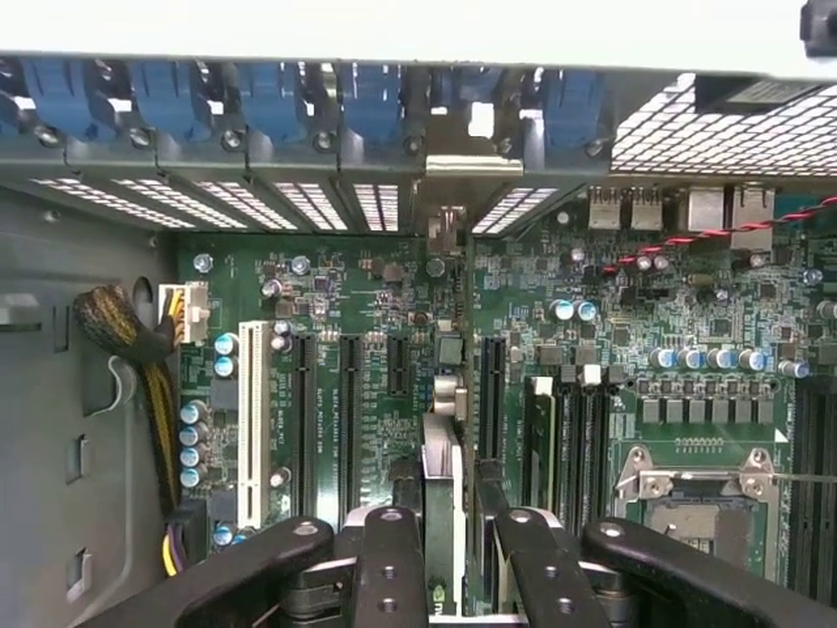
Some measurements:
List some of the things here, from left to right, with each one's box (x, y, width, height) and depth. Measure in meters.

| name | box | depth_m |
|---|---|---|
| black yellow cable bundle | [73, 285, 111, 233] | 0.154 |
| black yellow cable bundle | [162, 525, 26, 52] | 0.196 |
| green motherboard | [179, 213, 658, 369] | 0.214 |

